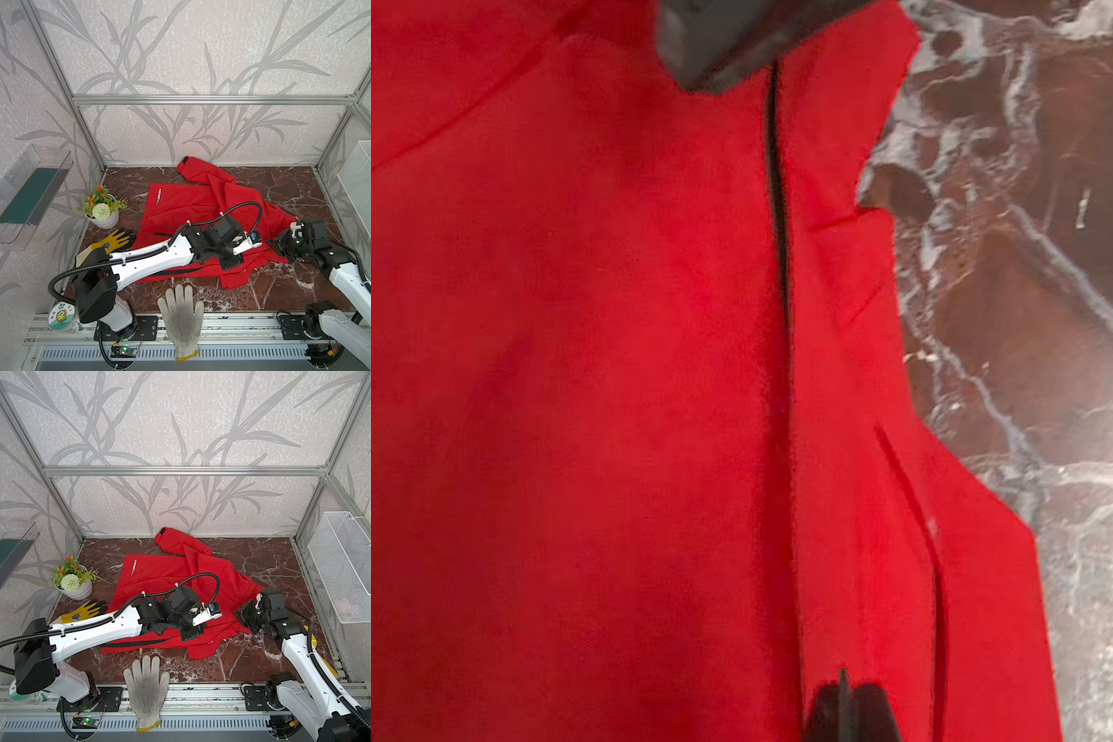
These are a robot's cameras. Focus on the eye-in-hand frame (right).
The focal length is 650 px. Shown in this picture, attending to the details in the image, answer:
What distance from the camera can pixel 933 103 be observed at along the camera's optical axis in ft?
0.848

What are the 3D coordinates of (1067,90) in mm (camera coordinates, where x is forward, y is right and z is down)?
(248, 135, -109)

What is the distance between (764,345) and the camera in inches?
8.20

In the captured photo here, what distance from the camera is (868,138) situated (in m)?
0.248

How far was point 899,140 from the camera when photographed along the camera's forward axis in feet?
0.849

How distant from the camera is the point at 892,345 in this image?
21.8cm

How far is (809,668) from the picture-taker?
0.620 ft

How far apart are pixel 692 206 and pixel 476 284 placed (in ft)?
0.222

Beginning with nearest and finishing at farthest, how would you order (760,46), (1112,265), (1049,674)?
(760,46)
(1049,674)
(1112,265)

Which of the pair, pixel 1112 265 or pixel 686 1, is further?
pixel 1112 265

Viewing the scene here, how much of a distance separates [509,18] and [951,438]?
200mm

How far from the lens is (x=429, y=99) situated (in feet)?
0.723

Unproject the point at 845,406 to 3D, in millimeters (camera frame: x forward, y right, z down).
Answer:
(205, 34, 10)

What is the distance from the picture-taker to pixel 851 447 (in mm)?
204

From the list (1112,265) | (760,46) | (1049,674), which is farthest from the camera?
(1112,265)

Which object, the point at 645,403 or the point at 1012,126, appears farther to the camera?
the point at 1012,126

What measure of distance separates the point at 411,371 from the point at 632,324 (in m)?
0.064

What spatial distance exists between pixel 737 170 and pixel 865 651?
0.147 metres

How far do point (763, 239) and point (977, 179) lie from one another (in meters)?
0.100

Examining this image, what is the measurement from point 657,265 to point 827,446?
75 millimetres

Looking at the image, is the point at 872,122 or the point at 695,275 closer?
the point at 695,275

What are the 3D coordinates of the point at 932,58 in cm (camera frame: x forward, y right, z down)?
(26.2, 8.2, -12.4)

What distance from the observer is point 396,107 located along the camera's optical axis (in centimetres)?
22.0
